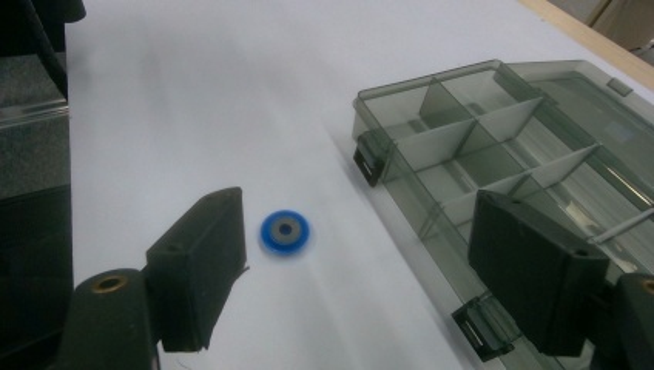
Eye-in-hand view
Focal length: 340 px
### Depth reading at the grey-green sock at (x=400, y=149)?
No grey-green sock visible

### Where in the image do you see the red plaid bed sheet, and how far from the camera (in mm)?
Red plaid bed sheet not found

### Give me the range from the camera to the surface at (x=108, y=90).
Approx. 268 mm

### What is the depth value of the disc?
Approx. 201 mm

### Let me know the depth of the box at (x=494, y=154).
Approx. 215 mm

